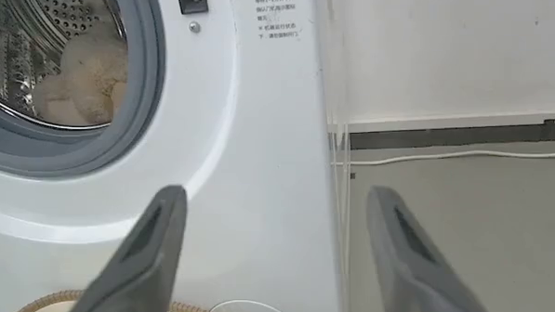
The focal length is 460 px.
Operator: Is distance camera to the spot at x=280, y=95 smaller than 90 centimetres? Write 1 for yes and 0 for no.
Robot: 1
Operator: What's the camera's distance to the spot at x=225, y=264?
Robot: Around 51.0 centimetres
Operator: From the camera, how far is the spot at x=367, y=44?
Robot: Around 88.3 centimetres
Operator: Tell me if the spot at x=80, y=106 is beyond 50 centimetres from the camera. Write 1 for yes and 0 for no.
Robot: 1
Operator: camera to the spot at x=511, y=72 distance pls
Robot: Around 86.2 centimetres
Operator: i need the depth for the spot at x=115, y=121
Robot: Around 45.4 centimetres
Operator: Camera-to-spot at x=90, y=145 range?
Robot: Around 47.8 centimetres
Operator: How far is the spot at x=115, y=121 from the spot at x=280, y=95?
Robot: Around 17.3 centimetres
